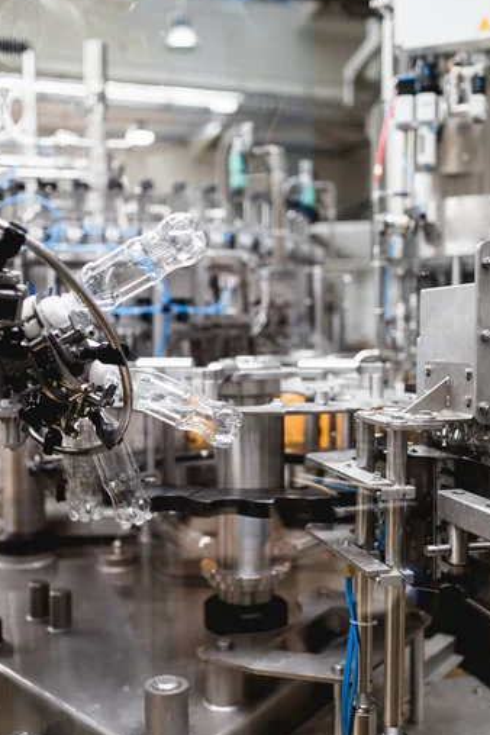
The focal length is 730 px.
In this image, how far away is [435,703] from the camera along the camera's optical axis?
1462mm

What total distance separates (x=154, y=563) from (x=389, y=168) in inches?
65.1

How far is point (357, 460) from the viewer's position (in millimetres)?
1099

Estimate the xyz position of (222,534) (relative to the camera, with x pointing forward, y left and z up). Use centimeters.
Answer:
(136, 4, -31)

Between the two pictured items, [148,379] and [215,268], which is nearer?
[148,379]

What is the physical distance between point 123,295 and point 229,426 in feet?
0.92

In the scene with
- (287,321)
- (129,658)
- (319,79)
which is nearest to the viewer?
(129,658)

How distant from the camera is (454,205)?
7.59 ft

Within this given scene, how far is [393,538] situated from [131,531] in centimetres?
118

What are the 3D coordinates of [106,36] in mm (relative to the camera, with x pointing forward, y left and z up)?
(3890, 728, 1735)

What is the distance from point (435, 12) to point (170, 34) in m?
2.42

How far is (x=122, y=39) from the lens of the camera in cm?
406

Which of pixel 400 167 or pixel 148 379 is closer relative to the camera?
pixel 148 379

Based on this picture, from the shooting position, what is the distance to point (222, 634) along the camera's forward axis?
1.38 m

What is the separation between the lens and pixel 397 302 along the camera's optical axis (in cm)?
264

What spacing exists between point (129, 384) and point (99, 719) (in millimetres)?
591

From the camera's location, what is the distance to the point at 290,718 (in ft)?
4.18

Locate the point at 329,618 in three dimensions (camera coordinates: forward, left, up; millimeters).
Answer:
(1447, -169, -500)

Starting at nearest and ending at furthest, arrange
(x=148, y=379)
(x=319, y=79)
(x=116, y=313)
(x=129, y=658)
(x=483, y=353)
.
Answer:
1. (x=483, y=353)
2. (x=148, y=379)
3. (x=129, y=658)
4. (x=116, y=313)
5. (x=319, y=79)

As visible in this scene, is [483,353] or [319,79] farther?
[319,79]

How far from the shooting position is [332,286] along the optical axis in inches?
214

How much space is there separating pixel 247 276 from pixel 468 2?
1.33 metres

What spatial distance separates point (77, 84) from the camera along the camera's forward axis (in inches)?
162
